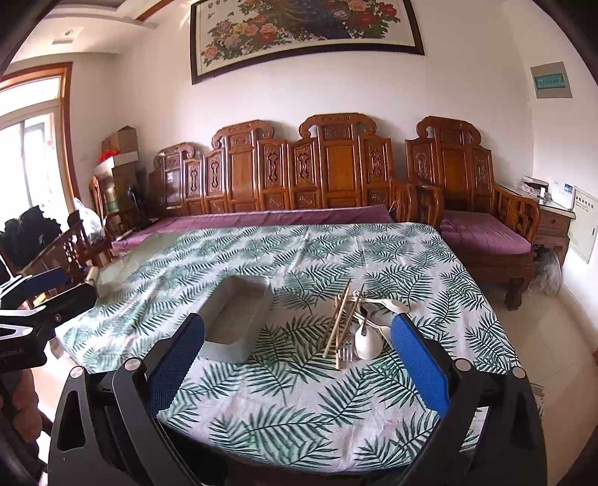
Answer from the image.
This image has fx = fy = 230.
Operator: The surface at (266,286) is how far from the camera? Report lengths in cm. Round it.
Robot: It's about 52 centimeters away.
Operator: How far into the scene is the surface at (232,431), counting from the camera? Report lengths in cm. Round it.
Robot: It's roughly 24 centimeters from the lens.
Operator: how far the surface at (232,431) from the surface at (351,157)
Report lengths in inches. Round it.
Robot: Straight line: 60 inches.
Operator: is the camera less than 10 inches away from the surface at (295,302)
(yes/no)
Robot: No
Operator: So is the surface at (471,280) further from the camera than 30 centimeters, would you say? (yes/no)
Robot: Yes
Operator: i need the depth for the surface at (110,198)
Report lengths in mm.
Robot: It's about 1576 millimeters away.
